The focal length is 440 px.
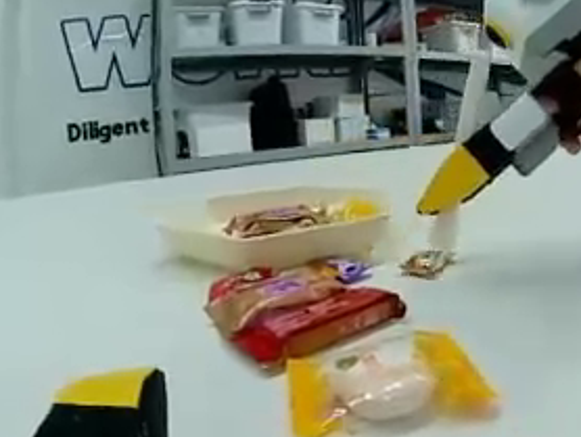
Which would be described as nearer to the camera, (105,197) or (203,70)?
(105,197)

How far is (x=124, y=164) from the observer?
258.6cm

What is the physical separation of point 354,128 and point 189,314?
247.9 cm

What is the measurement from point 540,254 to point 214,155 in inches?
80.49

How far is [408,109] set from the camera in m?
2.450

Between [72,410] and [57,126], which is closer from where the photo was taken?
[72,410]

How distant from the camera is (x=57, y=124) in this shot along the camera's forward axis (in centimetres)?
235.6

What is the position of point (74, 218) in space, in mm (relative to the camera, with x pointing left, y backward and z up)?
(337, -625, -6)

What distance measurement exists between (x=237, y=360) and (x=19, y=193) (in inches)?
101.93

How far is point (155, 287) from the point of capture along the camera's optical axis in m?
0.318

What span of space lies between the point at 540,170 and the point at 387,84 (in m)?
2.485

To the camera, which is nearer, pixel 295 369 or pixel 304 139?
pixel 295 369

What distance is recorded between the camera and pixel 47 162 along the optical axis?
7.709ft

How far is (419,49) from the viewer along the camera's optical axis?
2.612m

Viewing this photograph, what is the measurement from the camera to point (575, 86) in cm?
22.0

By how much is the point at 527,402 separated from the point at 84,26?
9.449 feet

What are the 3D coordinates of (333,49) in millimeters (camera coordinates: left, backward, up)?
(-210, -2262, 911)

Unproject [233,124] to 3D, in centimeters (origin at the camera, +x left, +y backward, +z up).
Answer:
(31.8, -233.2, 49.5)

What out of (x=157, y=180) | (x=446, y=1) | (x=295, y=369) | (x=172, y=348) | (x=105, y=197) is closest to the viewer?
(x=295, y=369)

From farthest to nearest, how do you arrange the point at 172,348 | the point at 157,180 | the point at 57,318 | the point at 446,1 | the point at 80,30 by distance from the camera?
the point at 446,1, the point at 80,30, the point at 157,180, the point at 57,318, the point at 172,348

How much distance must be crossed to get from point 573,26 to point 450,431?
0.826 ft

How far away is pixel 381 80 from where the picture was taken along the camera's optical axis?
9.750 ft

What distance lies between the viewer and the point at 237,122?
7.719 feet
